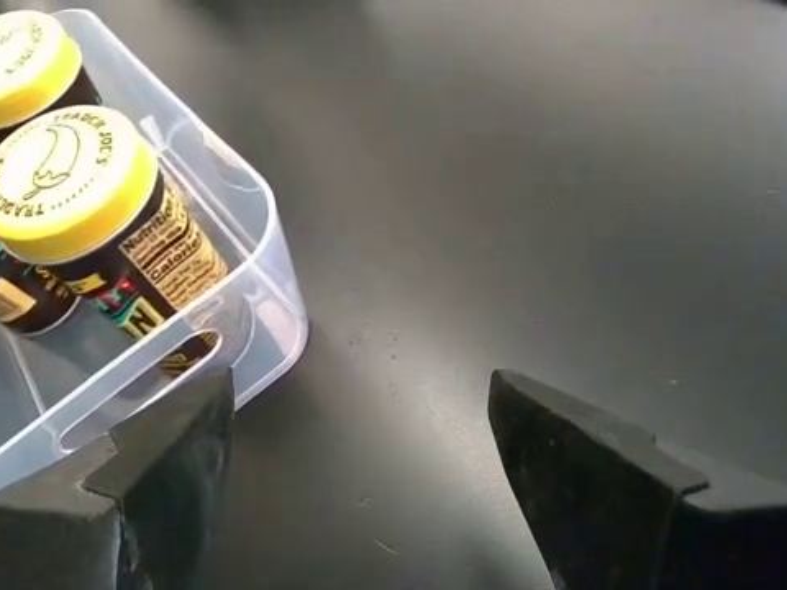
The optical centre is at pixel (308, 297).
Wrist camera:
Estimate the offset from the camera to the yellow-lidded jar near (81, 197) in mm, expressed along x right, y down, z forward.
(-62, -27, 139)

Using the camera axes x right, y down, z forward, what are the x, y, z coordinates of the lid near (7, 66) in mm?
(-104, -79, 178)

